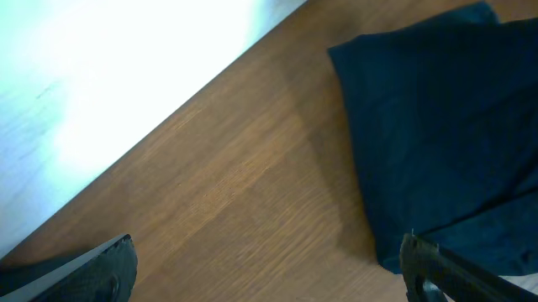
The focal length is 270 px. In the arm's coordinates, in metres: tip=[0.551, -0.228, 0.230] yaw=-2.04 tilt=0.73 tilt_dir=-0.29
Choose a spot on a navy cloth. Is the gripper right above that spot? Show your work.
Navy cloth: at (438, 76)
Going straight down, the gripper lands at: (298, 231)
Error right in the picture ≈ 0.169 m
Error up in the picture ≈ 0.178 m
Picture right, in the arm's axes = (cos(yaw), sin(yaw)) = (cos(-2.04), sin(-2.04)) = (-0.452, -0.892)
Picture up, in the arm's axes = (-sin(yaw), cos(yaw)) = (0.892, -0.452)
Move = error right · picture right + error up · picture up = 0.169 · (-0.452, -0.892) + 0.178 · (0.892, -0.452) = (0.082, -0.231) m
Target = tip + move = (0.551, -0.228) + (0.082, -0.231) = (0.633, -0.459) m
Distance to move = √(0.082² + (-0.231)²) = 0.245 m
Lined up (within 0.02 m)? 0.245 ≥ 0.02, so no
